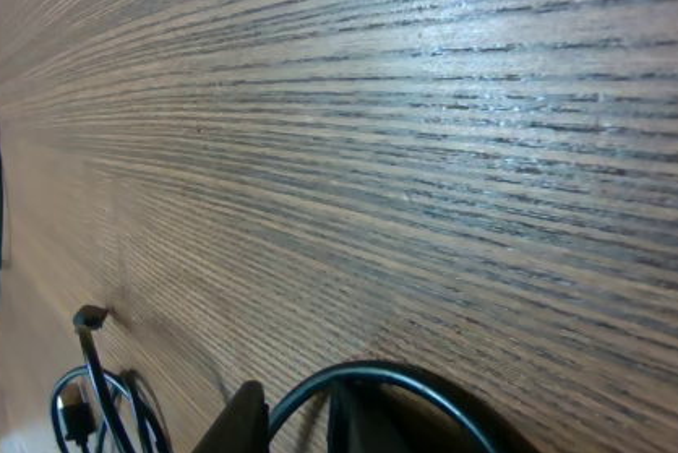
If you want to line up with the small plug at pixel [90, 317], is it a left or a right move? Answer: I'm going with left.
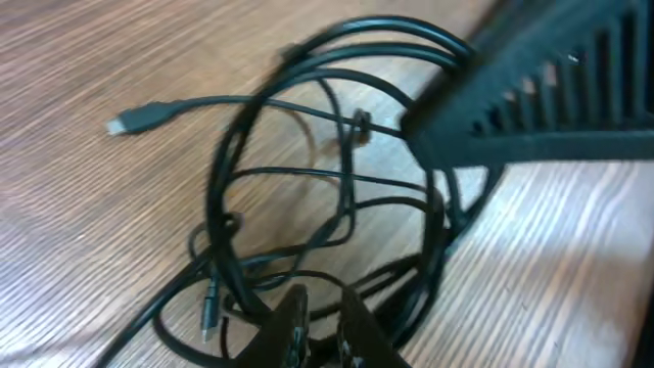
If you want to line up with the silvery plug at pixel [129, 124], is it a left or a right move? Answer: I'm going with left.
